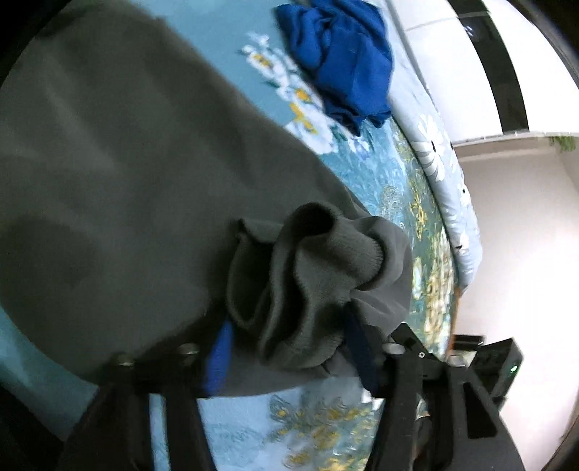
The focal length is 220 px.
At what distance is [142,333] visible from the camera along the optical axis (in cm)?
9.5

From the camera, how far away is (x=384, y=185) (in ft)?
1.060

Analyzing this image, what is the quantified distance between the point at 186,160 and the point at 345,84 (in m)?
0.226

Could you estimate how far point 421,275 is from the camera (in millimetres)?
424

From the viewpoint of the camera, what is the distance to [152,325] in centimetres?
9.9

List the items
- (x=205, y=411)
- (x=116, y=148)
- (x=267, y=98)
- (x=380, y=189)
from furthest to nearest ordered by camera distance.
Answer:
(x=380, y=189)
(x=267, y=98)
(x=205, y=411)
(x=116, y=148)

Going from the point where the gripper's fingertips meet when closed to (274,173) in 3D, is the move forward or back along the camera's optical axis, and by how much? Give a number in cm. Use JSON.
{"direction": "forward", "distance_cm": 2.2}

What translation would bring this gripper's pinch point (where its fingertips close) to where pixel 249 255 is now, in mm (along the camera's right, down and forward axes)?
(-23, -30, 2)

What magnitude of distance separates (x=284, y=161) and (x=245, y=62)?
0.441ft

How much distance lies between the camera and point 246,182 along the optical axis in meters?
0.141

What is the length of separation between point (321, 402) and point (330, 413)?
3.4 centimetres

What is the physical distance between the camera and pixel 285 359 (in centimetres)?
10.8

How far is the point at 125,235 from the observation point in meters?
0.095

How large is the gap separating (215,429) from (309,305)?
0.131 m

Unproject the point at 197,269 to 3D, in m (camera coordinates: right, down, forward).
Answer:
(-0.053, 0.012, 0.121)

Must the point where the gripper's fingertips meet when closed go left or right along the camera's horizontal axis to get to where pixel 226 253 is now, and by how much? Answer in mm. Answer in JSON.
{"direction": "left", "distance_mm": 38}

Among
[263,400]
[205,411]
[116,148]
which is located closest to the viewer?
[116,148]

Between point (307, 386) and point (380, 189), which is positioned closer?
point (307, 386)

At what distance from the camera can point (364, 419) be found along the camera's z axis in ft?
0.855

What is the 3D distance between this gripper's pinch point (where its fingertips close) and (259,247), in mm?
39

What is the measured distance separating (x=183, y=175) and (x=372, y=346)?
13.0cm

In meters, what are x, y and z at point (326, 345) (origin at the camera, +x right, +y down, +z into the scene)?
(0.020, 0.052, 0.110)

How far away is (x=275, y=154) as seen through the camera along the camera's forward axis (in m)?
0.149

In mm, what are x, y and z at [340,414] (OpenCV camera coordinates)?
(66, 211, 220)

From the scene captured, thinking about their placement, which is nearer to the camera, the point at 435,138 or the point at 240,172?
the point at 240,172

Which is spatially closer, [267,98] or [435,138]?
[267,98]

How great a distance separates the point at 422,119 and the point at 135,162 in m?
0.628
